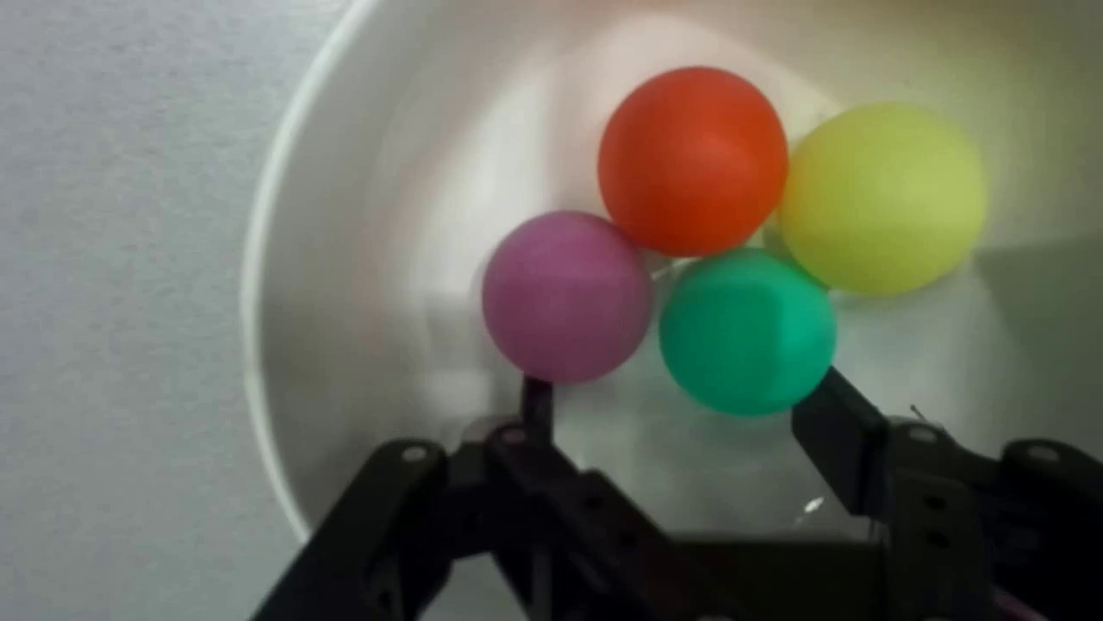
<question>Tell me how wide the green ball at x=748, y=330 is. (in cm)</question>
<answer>3.8</answer>
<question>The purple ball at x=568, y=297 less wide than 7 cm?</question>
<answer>yes</answer>
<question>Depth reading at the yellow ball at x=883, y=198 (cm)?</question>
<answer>12.2</answer>
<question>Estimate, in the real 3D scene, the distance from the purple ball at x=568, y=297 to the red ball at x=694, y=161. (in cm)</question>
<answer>3.7</answer>
